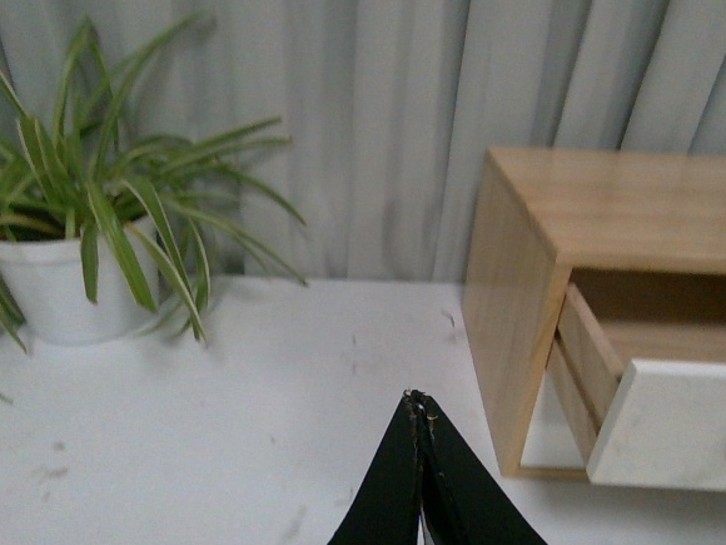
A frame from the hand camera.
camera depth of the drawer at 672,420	9 in
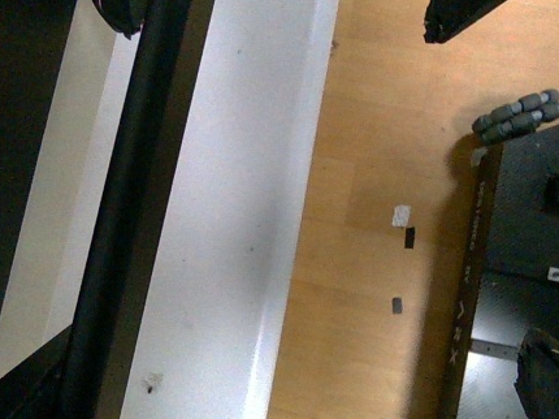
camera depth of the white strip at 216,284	10 in
